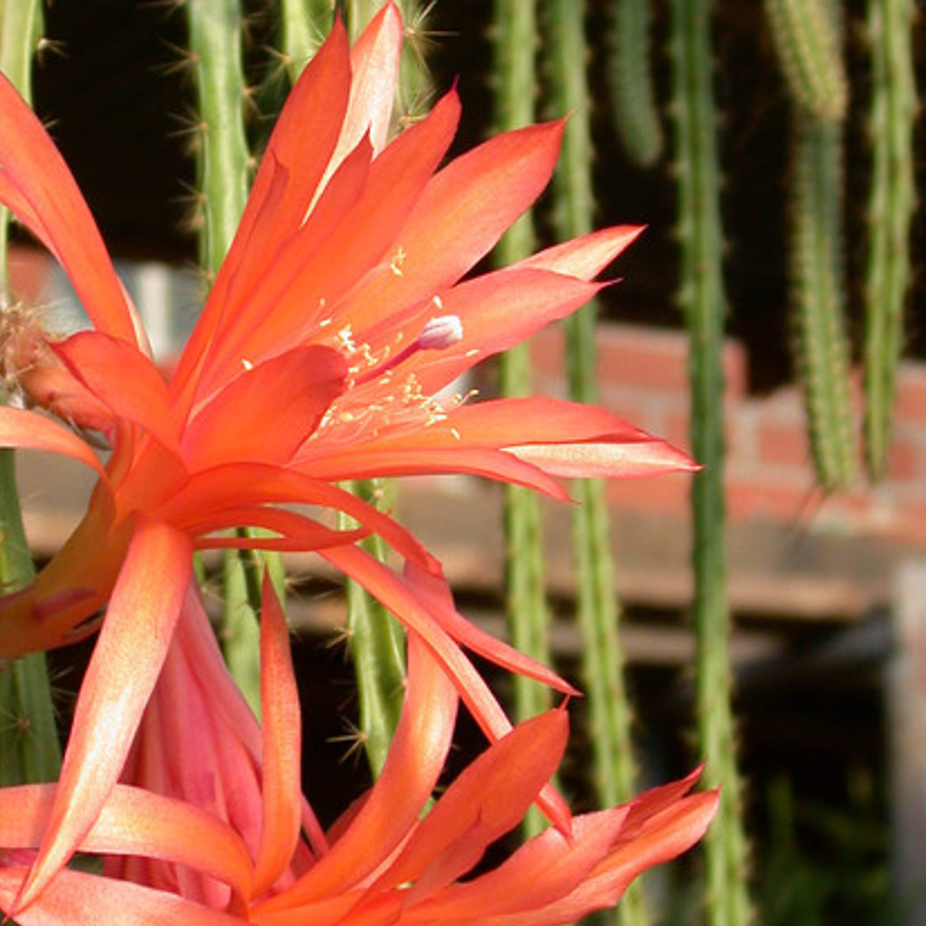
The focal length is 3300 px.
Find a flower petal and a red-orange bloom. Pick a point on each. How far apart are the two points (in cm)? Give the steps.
Flower petal: pixel (117, 689), depth ≈ 33.1 cm
Red-orange bloom: pixel (265, 389), depth ≈ 33.5 cm
Difference in the image plane ≈ 3.4 cm
Depth difference = 33.5 - 33.1 = 0.4 cm
Straight-line distance = √(difference in the image plane² + depth difference²) = √(3.4² + 0.4²) = 3.4 cm
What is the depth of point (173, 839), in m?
0.339
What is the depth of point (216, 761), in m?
0.365
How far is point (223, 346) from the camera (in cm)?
35.3
